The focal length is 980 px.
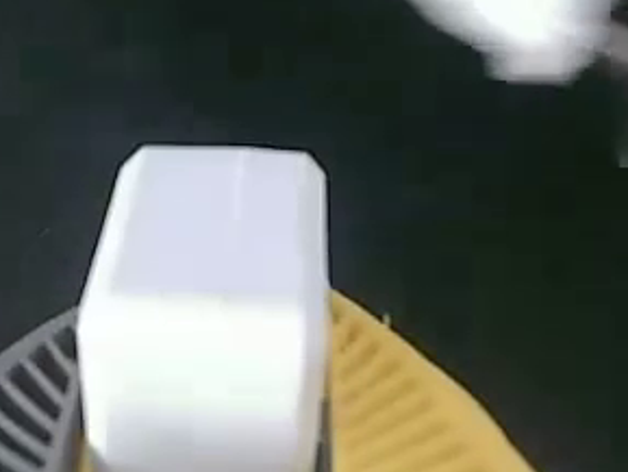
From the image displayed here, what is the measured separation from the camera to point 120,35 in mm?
146

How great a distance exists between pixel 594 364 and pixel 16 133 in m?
0.091

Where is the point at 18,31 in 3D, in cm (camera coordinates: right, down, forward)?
(-4.6, -3.2, 14.8)

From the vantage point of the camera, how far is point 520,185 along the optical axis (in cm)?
13.7

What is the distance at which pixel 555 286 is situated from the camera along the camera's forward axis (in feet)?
0.457

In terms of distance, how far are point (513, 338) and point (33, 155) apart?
0.076 meters

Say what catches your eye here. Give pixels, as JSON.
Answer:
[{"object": "rounded white outlet socket", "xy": [196, 427]}]

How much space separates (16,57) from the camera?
0.485ft

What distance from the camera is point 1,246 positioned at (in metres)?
0.150

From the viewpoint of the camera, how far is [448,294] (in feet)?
0.464

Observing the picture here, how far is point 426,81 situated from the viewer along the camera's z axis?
0.139 metres

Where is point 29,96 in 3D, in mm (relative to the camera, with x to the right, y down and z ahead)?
(-44, -21, 148)

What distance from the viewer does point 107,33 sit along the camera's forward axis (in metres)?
0.146
